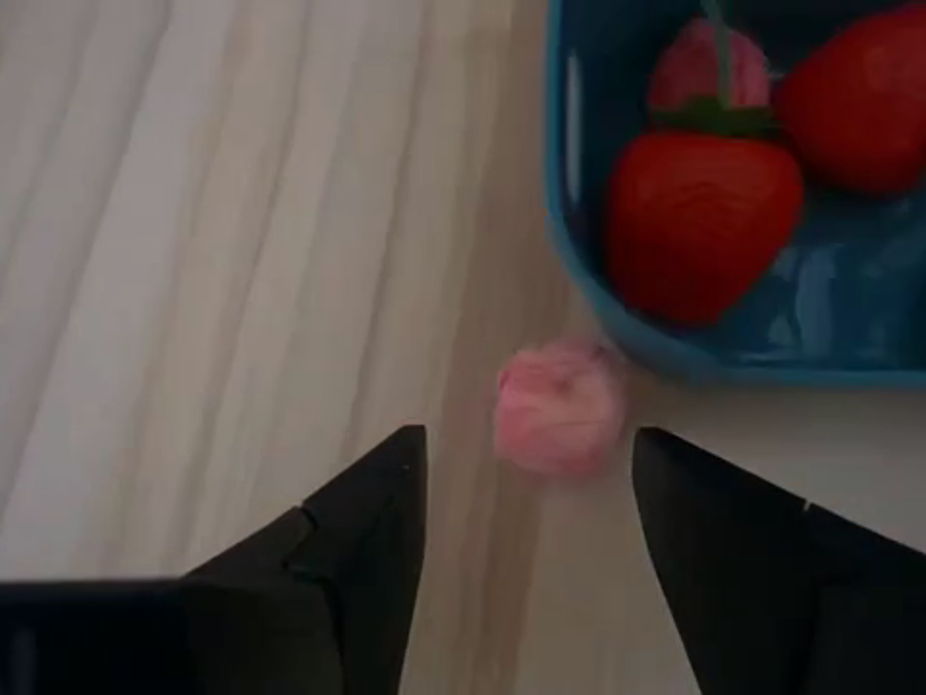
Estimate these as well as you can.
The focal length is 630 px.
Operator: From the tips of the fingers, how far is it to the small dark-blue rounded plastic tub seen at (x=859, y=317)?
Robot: approximately 9.0 cm
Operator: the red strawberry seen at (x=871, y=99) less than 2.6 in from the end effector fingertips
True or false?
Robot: false
